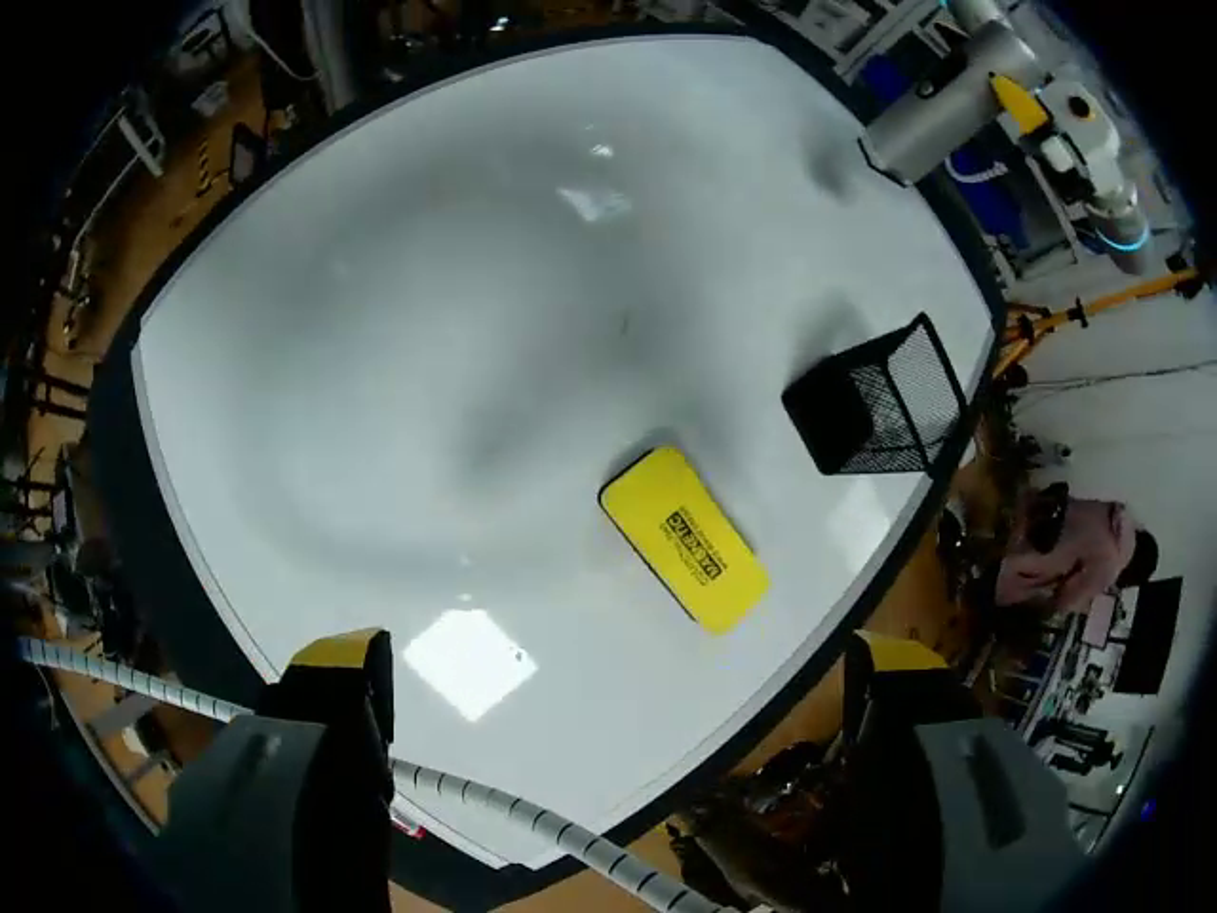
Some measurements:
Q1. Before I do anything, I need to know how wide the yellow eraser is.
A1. 50 mm

